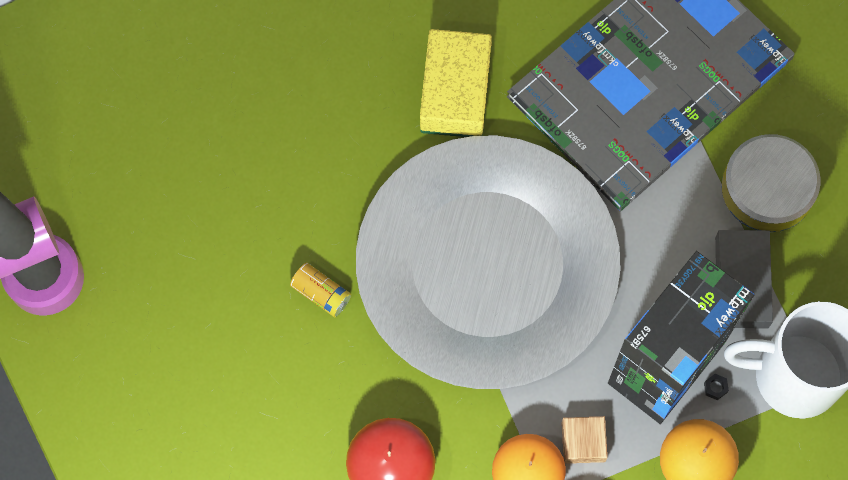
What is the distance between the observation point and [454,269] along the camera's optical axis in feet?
5.372

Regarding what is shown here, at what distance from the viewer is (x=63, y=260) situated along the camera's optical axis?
1614mm

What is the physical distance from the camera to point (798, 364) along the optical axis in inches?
63.30

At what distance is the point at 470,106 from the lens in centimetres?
164.8

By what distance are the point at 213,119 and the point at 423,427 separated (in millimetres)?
351

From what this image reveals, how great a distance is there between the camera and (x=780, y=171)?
5.343ft

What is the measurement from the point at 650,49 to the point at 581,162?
0.427 feet

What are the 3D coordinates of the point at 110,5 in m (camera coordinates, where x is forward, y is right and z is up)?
(1.724, -0.299, 0.223)

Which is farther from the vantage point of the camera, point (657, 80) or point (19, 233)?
point (657, 80)

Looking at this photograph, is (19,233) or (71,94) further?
(71,94)

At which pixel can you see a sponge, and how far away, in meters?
(455, 83), 1.654 meters

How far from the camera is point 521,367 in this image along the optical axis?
1600mm

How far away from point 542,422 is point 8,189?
1.757ft

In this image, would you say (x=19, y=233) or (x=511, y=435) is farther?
(x=511, y=435)

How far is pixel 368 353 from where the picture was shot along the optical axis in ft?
5.319

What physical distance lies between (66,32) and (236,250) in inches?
10.79

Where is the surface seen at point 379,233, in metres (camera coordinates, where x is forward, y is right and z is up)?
(1.639, -0.040, 0.006)

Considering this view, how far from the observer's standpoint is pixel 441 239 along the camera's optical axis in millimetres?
1646

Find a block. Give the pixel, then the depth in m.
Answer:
[584, 439], 1.570 m
